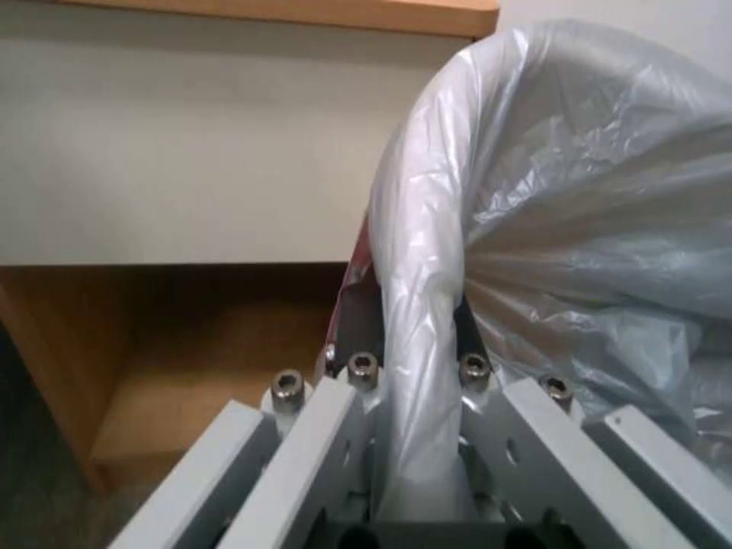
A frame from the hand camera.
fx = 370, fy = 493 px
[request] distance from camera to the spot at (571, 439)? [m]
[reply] Seen from the camera, the spot at (571, 439) lies at a depth of 0.074 m.
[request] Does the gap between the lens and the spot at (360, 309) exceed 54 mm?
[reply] yes
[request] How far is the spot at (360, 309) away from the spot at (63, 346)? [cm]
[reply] The actual distance between the spot at (360, 309) and the spot at (63, 346) is close to 40.5 cm.
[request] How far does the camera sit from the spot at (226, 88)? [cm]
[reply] From the viewpoint of this photo, the spot at (226, 88) is 23.4 cm away.
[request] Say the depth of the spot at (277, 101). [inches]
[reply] The spot at (277, 101) is at a depth of 9.6 in.
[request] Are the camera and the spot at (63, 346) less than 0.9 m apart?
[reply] yes
